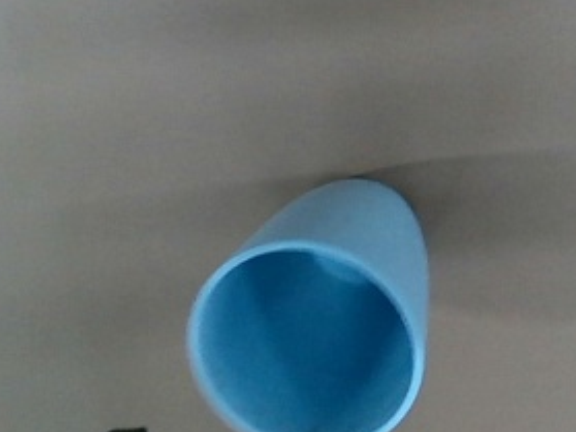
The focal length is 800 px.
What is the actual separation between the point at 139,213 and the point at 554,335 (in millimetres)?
201

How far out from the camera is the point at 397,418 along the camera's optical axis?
259 mm

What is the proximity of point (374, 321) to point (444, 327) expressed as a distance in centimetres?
4.2

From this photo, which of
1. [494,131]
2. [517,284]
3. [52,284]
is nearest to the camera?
[494,131]

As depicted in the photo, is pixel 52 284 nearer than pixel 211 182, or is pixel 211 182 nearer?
pixel 211 182

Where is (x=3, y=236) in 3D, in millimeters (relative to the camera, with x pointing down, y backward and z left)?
(9, -415, 134)

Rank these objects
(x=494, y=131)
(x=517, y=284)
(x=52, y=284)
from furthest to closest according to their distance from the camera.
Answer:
(x=52, y=284), (x=517, y=284), (x=494, y=131)

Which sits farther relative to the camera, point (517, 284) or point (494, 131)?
point (517, 284)

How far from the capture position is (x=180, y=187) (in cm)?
38.2

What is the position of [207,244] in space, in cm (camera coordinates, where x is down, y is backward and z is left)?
(1.3, -38.9, 3.6)

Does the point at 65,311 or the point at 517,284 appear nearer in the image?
the point at 517,284

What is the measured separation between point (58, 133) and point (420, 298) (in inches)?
7.72

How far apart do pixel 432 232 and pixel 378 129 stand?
0.05m

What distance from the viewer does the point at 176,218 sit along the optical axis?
38.8 cm

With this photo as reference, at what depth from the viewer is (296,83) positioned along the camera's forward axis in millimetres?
351

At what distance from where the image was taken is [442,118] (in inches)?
13.34

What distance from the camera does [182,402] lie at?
42.4 centimetres

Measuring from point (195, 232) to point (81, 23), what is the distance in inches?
4.17

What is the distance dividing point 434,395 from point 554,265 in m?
0.09

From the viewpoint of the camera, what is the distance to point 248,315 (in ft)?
1.03

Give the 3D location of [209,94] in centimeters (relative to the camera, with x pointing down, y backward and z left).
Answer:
(-5.4, -36.2, 3.4)

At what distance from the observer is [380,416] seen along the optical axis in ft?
0.89

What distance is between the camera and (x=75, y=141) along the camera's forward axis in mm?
387
